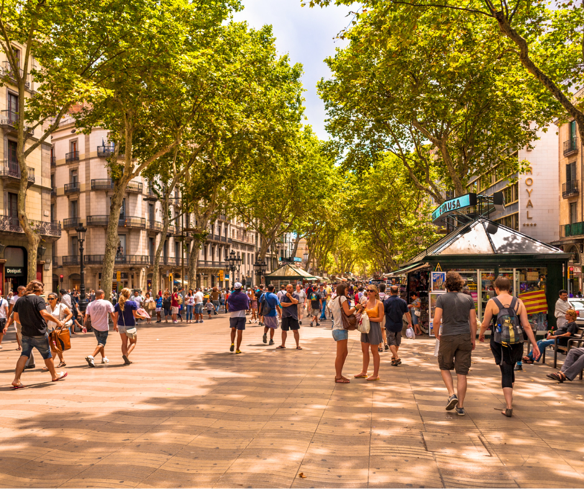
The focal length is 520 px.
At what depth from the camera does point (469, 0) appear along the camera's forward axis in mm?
13703

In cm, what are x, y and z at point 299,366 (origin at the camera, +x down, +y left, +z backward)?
(249, -16, -1055)

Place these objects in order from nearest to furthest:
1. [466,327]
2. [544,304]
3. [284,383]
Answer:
[466,327] → [284,383] → [544,304]

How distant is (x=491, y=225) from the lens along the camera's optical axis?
701 inches

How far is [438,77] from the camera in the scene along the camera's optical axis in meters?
19.2

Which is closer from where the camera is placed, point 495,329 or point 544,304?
point 495,329

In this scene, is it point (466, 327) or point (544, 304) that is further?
point (544, 304)

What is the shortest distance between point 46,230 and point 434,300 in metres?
24.9

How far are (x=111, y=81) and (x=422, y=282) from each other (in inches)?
582

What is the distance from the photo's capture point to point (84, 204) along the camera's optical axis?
157 feet

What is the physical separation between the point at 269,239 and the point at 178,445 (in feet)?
136

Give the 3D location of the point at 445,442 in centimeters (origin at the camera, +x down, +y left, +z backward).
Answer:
(206, -159, -537)

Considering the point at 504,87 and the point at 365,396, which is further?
the point at 504,87

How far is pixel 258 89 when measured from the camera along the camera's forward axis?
2462 centimetres

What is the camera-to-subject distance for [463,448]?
5.17 metres

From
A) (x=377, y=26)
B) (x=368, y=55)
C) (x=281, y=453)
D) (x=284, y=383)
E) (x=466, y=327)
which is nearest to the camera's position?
(x=281, y=453)

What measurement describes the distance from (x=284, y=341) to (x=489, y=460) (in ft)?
28.9

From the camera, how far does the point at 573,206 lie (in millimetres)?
35375

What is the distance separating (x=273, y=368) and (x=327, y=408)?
3402 millimetres

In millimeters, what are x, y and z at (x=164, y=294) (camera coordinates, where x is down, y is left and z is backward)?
(2930, 7480, -30266)

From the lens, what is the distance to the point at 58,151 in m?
49.8

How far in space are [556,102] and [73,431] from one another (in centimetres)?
1806

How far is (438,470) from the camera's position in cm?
455
